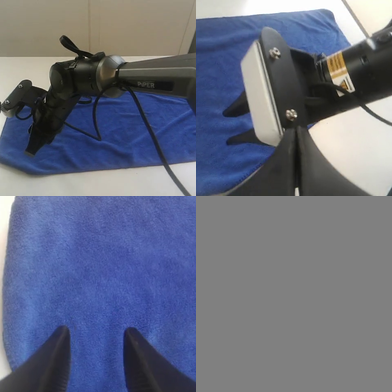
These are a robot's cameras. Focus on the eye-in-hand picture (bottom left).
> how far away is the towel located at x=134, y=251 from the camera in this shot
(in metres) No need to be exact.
0.19 m
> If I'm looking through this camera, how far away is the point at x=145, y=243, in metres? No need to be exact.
0.19 m
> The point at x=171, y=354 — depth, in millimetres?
183 mm
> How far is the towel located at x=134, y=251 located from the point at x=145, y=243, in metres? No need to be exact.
0.01 m
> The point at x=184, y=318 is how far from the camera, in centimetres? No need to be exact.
19 cm
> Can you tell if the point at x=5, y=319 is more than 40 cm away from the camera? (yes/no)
no
